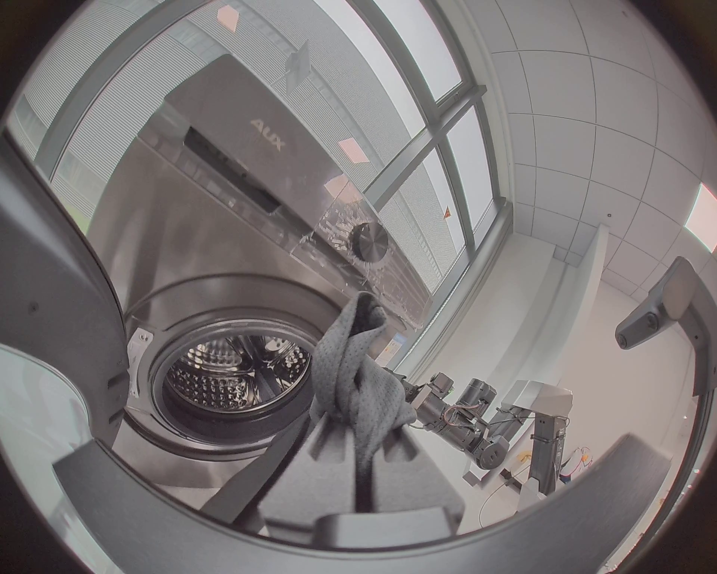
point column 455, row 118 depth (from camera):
1066 millimetres
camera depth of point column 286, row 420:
367 millimetres
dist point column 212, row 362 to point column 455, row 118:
1982 millimetres
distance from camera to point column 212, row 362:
490 millimetres
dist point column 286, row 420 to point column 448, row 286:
2098 millimetres
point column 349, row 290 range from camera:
296 millimetres
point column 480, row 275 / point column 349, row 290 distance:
2316 millimetres
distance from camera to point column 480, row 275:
2085 millimetres
